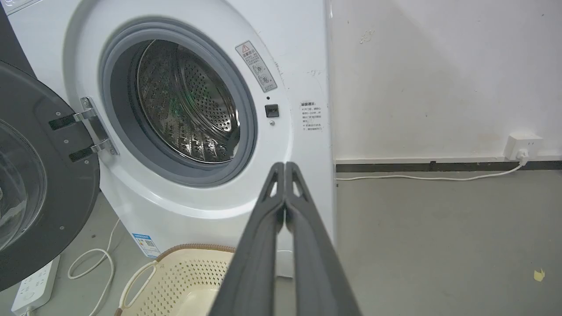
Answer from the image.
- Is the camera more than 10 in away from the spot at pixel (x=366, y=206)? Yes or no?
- yes
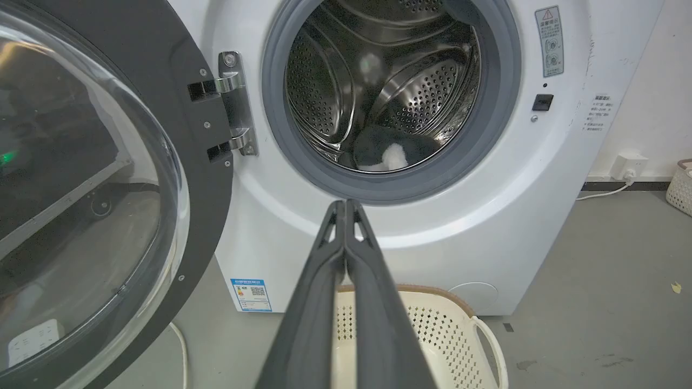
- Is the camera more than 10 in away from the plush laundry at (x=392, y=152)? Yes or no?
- yes
